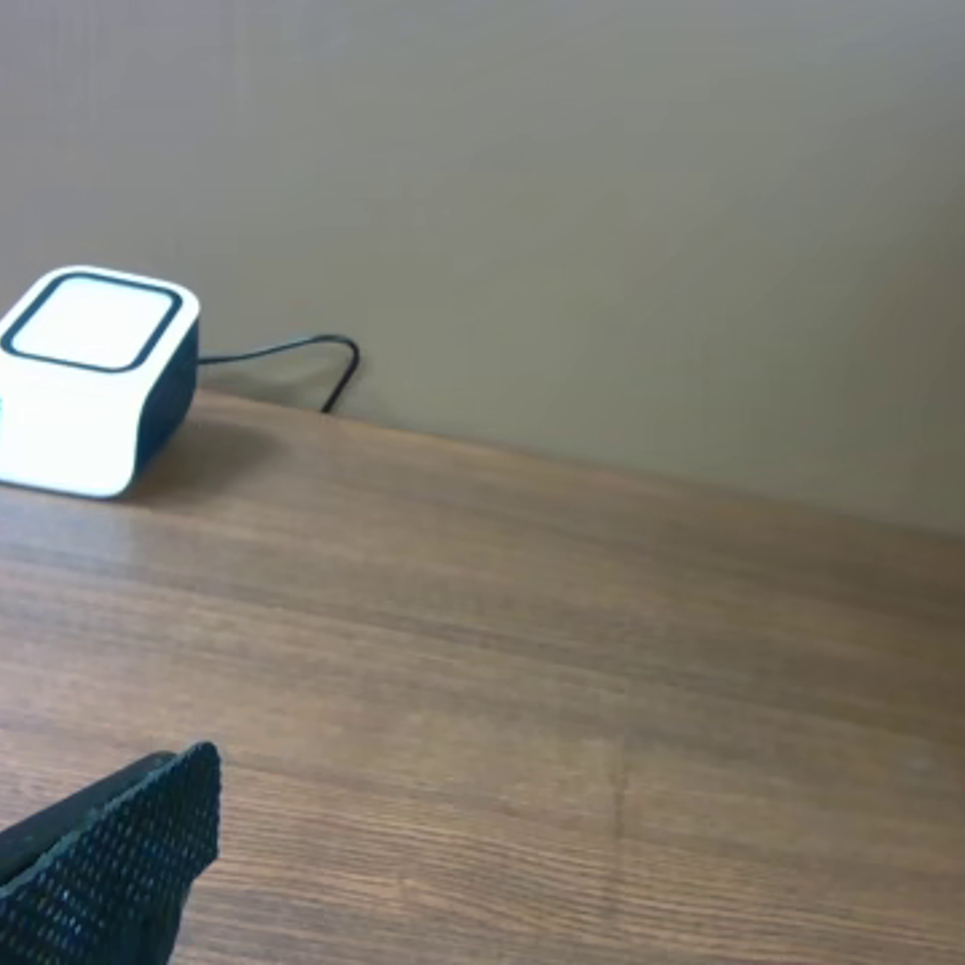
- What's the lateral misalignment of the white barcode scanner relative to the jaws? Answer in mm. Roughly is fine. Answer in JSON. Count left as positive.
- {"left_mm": 279}
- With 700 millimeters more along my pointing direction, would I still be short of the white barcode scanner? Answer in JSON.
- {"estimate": false}
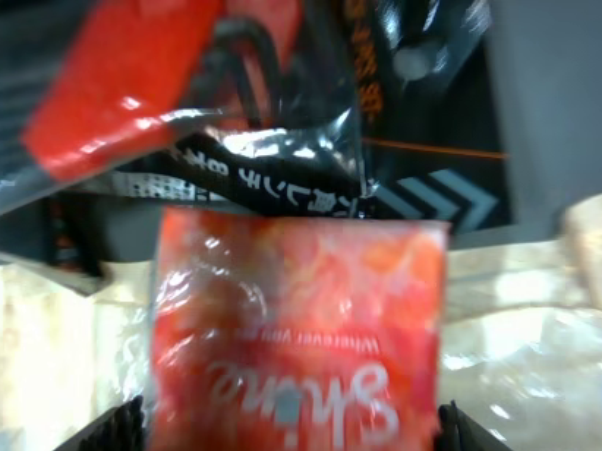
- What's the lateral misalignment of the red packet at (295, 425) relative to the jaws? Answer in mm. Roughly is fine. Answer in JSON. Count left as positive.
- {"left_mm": -3}
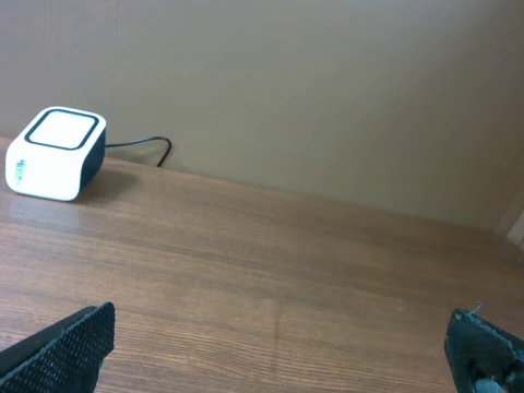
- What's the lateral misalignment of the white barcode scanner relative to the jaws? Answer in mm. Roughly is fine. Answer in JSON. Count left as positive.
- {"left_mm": 278}
